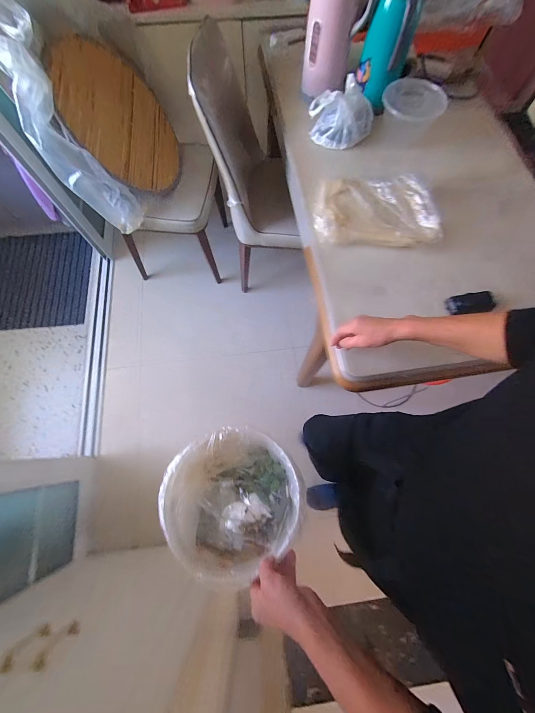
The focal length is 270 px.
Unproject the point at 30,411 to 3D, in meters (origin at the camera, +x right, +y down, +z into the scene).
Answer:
(-1.160, 0.268, 1.315)

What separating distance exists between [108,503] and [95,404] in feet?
1.656

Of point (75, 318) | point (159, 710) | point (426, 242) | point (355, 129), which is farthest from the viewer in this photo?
point (75, 318)

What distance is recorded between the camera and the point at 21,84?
28.88 inches

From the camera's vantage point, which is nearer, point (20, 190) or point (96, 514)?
point (96, 514)

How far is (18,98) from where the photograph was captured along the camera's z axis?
29.59 inches

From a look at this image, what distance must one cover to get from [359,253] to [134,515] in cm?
129.8

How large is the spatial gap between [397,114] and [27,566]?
1.784 metres

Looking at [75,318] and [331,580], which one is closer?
[331,580]

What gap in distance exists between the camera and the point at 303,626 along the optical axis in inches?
13.03

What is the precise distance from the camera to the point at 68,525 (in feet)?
3.294

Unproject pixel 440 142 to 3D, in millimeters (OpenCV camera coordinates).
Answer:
(517, -643, 805)

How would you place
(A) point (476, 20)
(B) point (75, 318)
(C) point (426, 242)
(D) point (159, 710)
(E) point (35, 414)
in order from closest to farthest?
(D) point (159, 710)
(C) point (426, 242)
(A) point (476, 20)
(E) point (35, 414)
(B) point (75, 318)

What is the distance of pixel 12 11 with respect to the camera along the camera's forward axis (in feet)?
2.254

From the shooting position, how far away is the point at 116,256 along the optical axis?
153.4 centimetres

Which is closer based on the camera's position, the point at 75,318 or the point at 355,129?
the point at 355,129

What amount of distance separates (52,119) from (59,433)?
123.7 cm

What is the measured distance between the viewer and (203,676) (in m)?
0.577

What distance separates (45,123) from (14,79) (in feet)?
0.316

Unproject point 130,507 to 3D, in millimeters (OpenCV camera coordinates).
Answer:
(-573, 635, 1124)

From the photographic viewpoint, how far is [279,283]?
4.695ft

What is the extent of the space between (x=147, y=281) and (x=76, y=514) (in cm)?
117.1

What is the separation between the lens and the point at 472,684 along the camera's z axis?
0.921 feet
